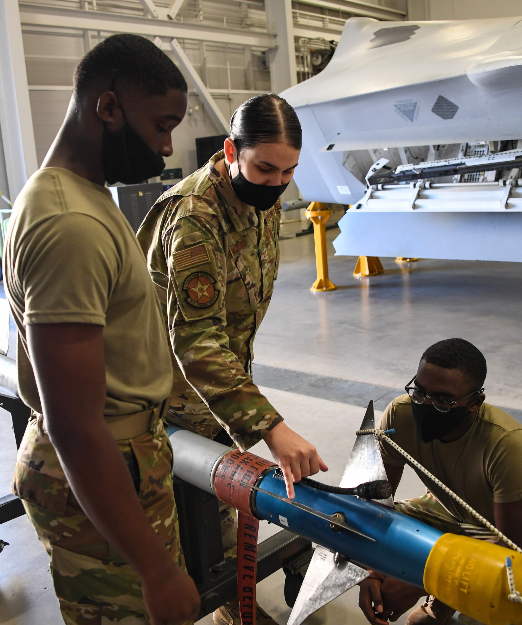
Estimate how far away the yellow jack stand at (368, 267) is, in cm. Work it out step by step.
Edge pixels: (354, 269), (384, 269)
Actual size ≈ 38.7 cm
Size in the image = 384 - 354 = 30 px
Focal length ≈ 580 px
Distance from the camera = focal length * actual size / size in the image = 580 * 38.7 / 30 = 748.2 cm
